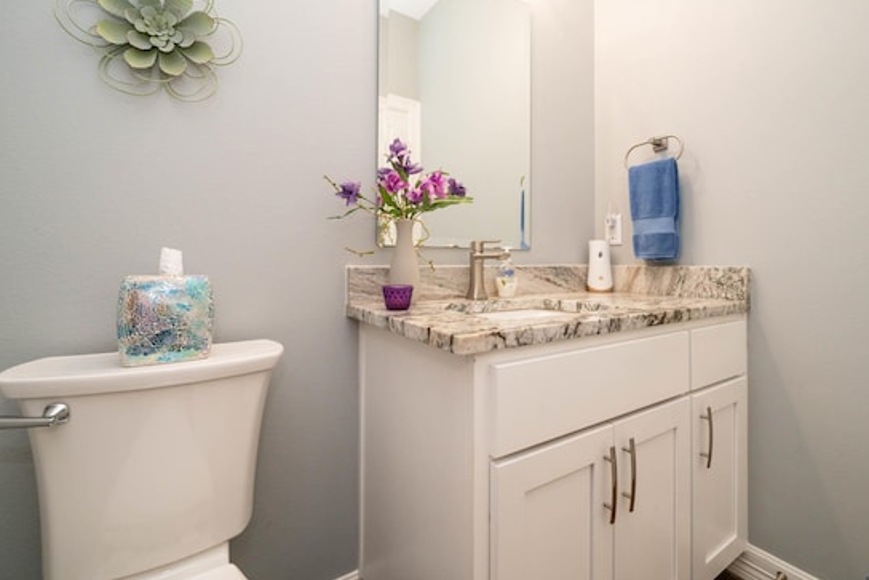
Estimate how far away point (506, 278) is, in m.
1.31
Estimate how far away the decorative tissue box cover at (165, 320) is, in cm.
70.7
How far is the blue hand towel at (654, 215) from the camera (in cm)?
134.4
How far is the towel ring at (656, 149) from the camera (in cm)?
141.4
